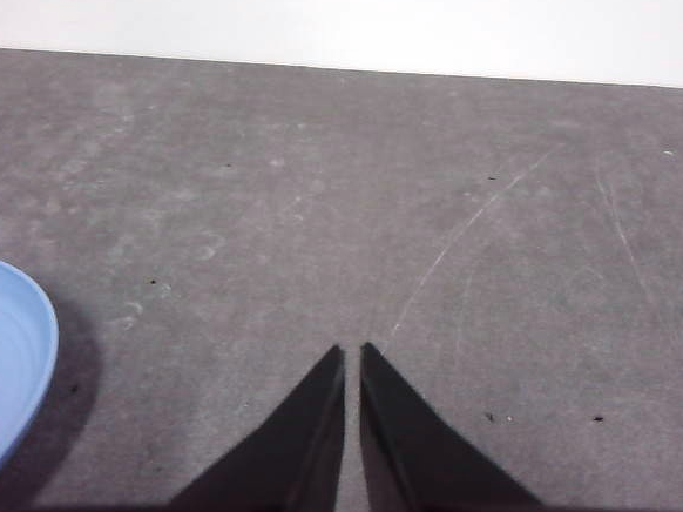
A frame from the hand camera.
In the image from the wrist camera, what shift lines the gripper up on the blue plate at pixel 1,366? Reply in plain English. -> Correction is 16.6 cm to the left and 7.7 cm down.
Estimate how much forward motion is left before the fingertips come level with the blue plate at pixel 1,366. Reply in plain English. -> 10.9 cm from the fingertips.
